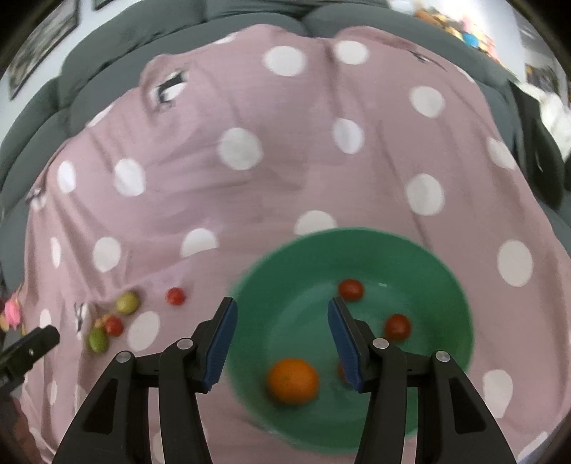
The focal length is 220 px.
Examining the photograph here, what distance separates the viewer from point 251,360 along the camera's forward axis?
0.17 m

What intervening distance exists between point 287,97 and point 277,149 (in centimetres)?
9.2

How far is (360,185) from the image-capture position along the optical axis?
36.1cm

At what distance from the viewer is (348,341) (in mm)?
82

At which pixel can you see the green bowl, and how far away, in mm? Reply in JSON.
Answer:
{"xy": [445, 279], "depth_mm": 159}

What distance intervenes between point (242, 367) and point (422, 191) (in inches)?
13.81

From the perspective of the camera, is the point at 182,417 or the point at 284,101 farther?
the point at 284,101

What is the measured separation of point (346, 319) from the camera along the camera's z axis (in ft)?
0.31

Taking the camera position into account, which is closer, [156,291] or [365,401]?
[365,401]

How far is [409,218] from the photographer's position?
0.31m

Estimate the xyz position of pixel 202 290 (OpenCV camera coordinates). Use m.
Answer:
(-0.115, 0.064, 0.289)

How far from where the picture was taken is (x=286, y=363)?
169 mm

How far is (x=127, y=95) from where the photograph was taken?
0.26 metres

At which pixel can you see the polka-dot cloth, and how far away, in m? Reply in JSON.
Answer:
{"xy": [286, 179], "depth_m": 0.364}

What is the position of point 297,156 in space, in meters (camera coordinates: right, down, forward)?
(0.021, -0.149, 0.350)

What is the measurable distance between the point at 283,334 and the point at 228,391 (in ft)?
0.28

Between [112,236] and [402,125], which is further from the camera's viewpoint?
[112,236]

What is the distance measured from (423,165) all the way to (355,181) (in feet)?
0.42

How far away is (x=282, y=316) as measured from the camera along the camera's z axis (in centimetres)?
23.4
